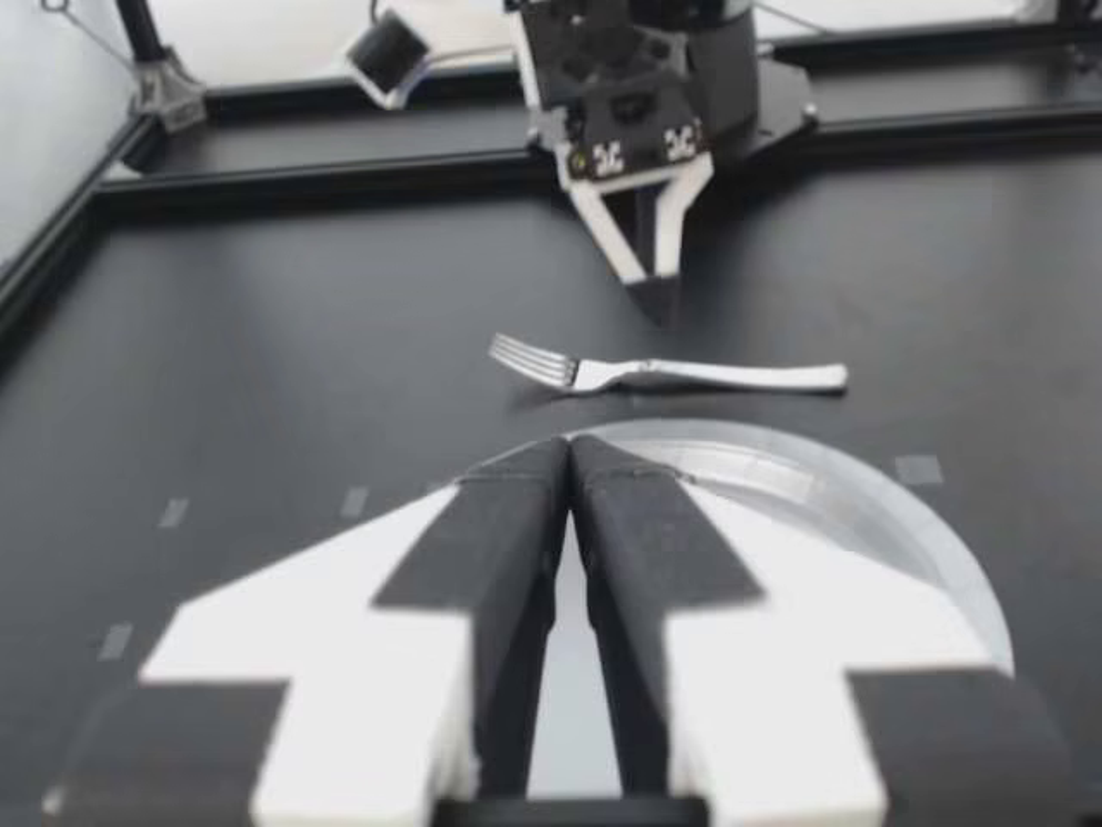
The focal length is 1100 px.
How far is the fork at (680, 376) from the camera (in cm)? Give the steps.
True size ≈ 18.1 cm
Endpoints: (497, 361), (843, 391)
Apparent size = √((843 - 497)² + (391 - 361)²) = 347 px
Depth = focal length · true size / apparent size = 1100 · 18.1 / 347 = 57.4 cm
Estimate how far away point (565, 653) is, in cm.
42.3
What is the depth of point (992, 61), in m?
0.834
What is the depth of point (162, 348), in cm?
64.5
